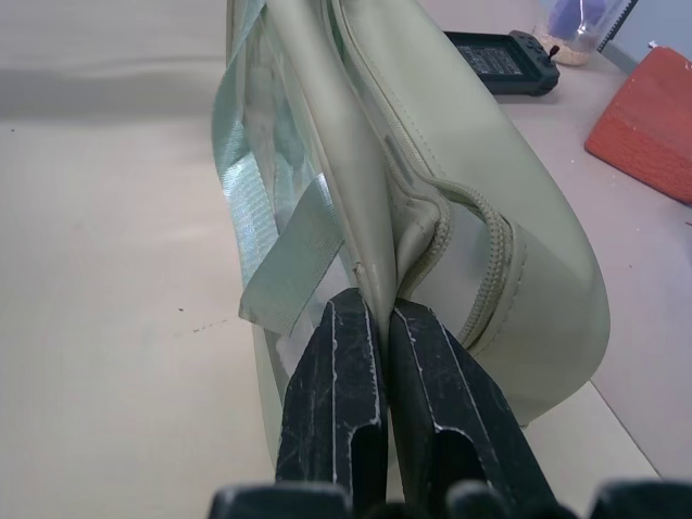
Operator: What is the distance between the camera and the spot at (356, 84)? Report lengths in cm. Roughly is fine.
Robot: around 14 centimeters
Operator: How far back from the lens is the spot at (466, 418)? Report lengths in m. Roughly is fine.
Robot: around 0.06 meters
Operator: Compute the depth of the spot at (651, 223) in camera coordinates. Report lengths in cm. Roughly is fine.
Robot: around 39 centimeters
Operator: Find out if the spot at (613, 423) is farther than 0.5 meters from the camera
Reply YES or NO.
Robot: NO
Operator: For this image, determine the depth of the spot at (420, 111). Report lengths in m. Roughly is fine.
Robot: around 0.14 meters
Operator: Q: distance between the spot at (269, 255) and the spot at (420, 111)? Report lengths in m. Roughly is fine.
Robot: around 0.07 meters
